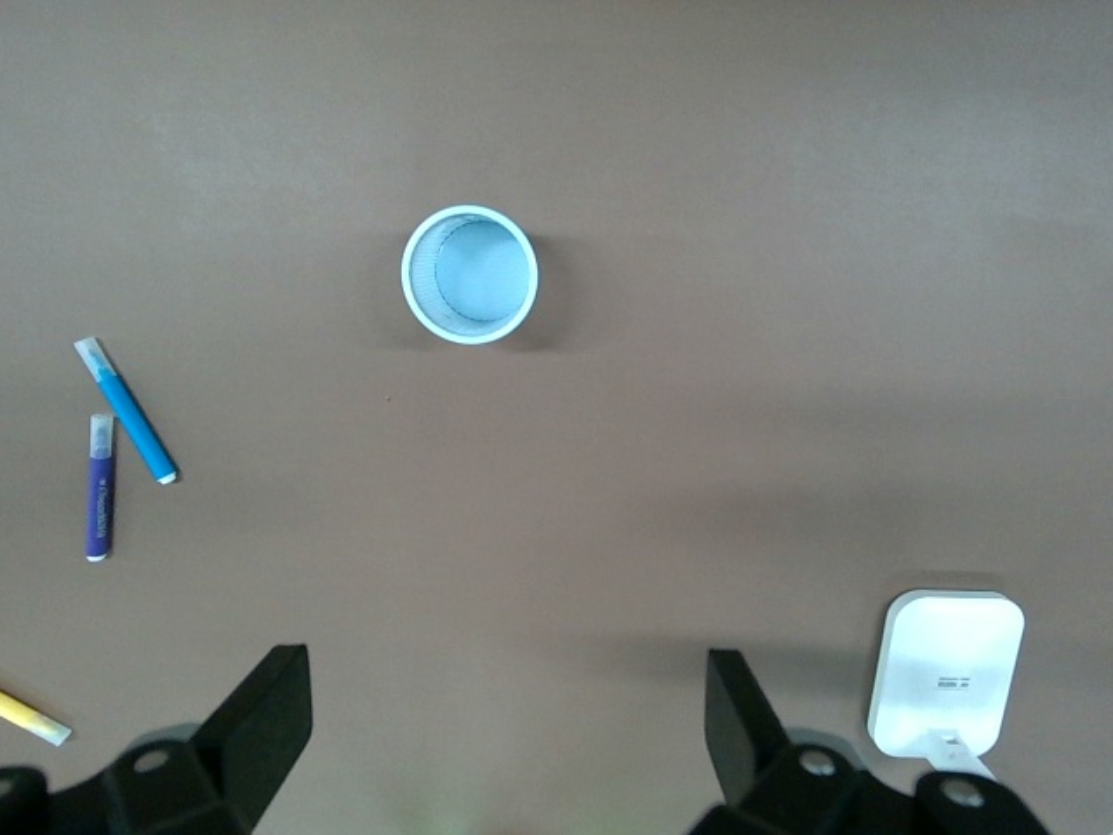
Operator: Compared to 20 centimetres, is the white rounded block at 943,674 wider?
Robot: No.
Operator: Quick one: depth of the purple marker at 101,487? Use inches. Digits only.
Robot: 22.4
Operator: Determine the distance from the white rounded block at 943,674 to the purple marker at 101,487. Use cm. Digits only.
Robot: 75.9
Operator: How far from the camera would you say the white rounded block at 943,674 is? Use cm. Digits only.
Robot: 60.5
